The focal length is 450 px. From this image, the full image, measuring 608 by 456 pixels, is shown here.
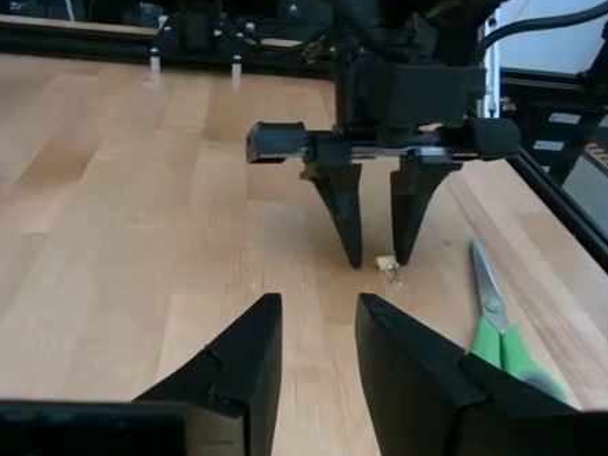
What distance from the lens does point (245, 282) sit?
11.80 inches

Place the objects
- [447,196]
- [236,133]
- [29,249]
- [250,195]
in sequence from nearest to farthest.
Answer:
1. [29,249]
2. [250,195]
3. [447,196]
4. [236,133]

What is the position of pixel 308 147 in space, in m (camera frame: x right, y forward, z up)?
(0.002, 0.291, 0.052)

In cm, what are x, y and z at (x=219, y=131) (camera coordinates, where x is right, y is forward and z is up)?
(-9.1, 47.0, 10.1)

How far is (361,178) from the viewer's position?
1.427 feet

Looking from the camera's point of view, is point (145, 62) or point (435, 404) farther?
point (145, 62)

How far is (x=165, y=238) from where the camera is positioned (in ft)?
1.060

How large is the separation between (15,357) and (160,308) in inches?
3.23

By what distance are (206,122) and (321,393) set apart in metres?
0.337

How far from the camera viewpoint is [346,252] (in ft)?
1.064

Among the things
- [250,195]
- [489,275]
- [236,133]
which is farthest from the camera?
[236,133]

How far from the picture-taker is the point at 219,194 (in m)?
0.378

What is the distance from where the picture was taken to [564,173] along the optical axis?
0.766 m

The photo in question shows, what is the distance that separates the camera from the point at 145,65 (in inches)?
23.42

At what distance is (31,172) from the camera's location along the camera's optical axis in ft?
1.189

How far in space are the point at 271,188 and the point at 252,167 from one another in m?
0.038

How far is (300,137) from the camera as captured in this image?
290 mm

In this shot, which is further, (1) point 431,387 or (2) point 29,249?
(2) point 29,249

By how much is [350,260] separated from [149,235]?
0.483 feet

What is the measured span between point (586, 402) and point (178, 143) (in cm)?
38.2

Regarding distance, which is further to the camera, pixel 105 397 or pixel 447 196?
pixel 447 196

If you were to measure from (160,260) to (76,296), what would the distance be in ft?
0.196

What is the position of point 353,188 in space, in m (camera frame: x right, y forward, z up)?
(0.032, 0.308, 0.027)
